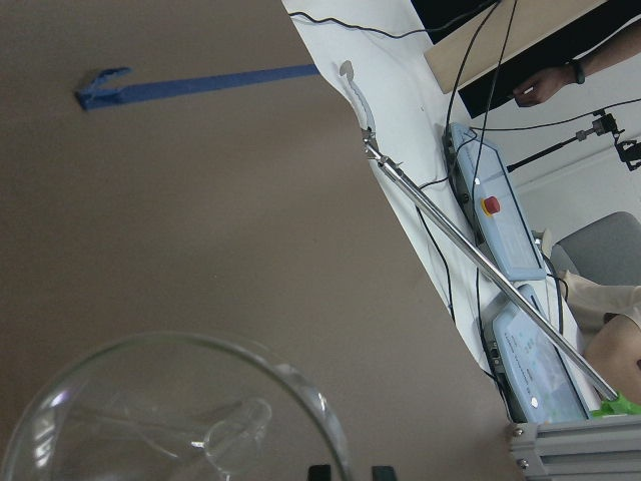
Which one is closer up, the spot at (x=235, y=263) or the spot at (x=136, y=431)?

the spot at (x=136, y=431)

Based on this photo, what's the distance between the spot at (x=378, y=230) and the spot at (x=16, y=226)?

25 cm

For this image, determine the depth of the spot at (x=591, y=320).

114 cm

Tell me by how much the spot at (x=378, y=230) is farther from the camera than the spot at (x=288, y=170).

5 cm

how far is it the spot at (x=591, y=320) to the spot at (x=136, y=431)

121 cm

